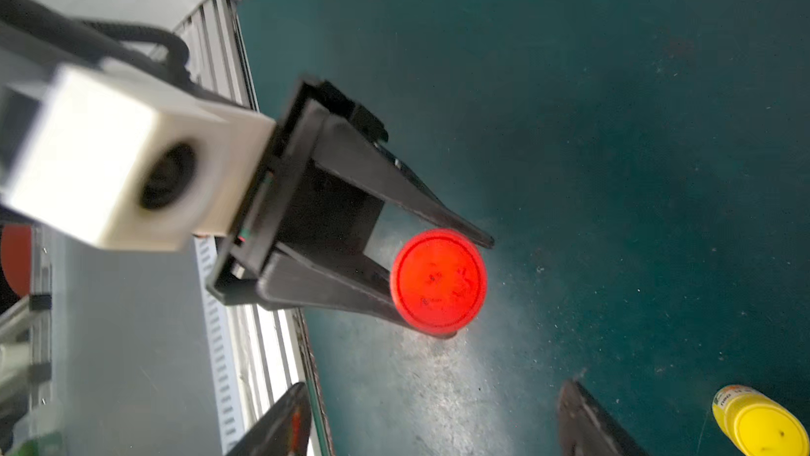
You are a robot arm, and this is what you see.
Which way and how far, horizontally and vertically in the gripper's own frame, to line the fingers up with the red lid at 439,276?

right by 0.4 cm, up by 2.0 cm

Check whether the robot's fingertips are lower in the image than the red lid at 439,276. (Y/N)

Y

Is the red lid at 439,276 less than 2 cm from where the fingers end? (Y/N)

N

